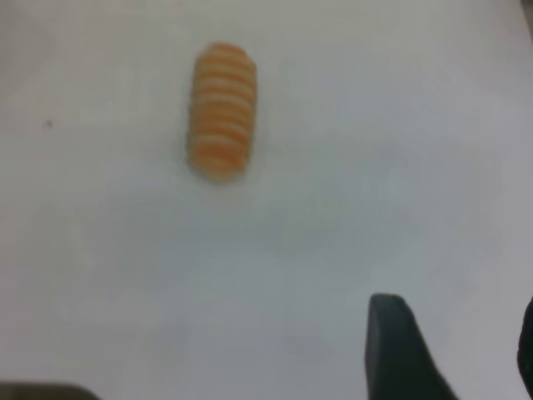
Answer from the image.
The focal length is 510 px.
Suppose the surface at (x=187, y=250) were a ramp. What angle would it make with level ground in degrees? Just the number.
0
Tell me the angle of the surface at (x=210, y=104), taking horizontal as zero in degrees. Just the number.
11
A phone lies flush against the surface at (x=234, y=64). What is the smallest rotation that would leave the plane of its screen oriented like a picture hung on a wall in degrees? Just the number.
76
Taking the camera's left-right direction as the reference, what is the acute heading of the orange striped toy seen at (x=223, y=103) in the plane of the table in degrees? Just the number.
89
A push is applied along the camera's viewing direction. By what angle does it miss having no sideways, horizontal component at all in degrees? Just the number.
27
